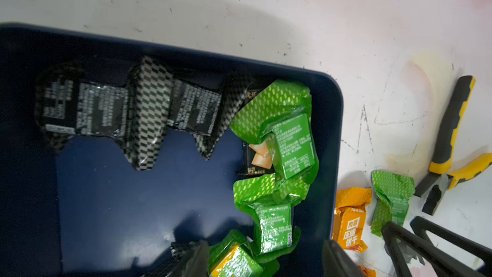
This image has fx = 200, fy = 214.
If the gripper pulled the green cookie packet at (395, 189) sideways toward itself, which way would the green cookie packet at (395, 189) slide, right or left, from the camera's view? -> left
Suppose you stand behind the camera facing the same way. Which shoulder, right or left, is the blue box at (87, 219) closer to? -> left
